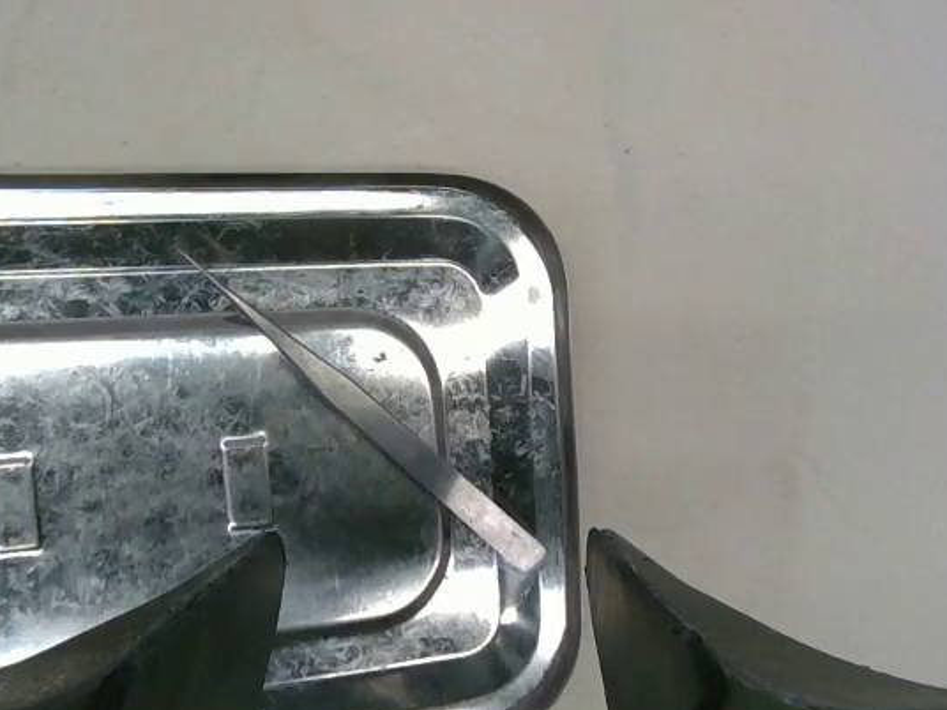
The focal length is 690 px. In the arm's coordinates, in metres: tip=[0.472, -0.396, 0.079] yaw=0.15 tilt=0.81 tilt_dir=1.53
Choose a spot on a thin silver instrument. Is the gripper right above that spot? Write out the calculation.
Thin silver instrument: at (398, 442)
Going straight down, the gripper lands at: (406, 503)
Offset right in the picture ≈ -0.002 m
Offset up in the picture ≈ 0.019 m
Picture right, in the arm's axes = (cos(yaw), sin(yaw)) = (cos(0.15), sin(0.15)) = (0.989, 0.149)
Picture up, in the arm's axes = (-sin(yaw), cos(yaw)) = (-0.149, 0.989)
Move = offset right × picture right + offset up × picture up = -0.002 × (0.989, 0.149) + 0.019 × (-0.149, 0.989) = (-0.005, 0.018) m
Target = tip + move = (0.472, -0.396) + (-0.005, 0.018) = (0.467, -0.378) m
Length of the move = √((-0.005)² + 0.018²) = 0.019 m
Lined up (within 0.02 m)? 0.019 < 0.02, so yes
